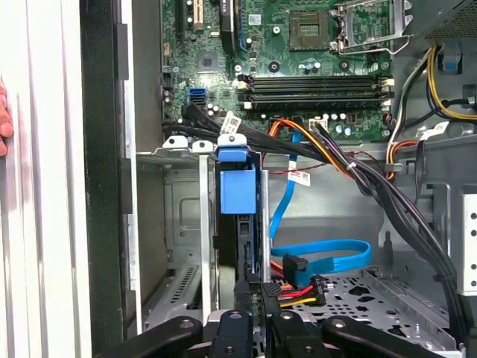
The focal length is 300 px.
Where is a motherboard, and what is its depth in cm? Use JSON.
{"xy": [261, 60], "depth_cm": 31.7}
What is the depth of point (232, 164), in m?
0.18
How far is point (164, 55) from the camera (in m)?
0.32
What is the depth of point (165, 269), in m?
0.31
